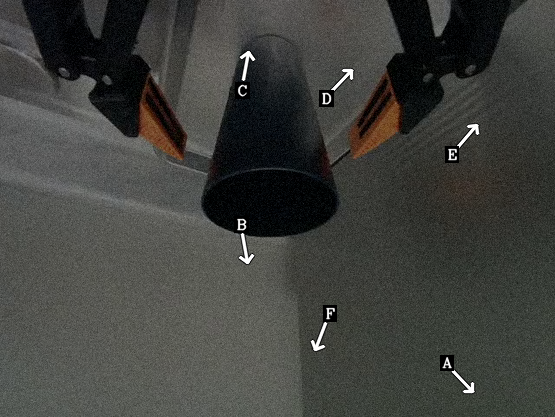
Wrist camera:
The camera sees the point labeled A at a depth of 4.7 in.
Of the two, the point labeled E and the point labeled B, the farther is the point labeled B.
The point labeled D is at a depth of 8.8 in.
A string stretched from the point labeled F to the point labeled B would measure 6.4 in.
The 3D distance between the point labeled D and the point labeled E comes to 5.0 in.
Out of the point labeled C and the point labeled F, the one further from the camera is the point labeled F.
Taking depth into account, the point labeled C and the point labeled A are 11.6 in apart.
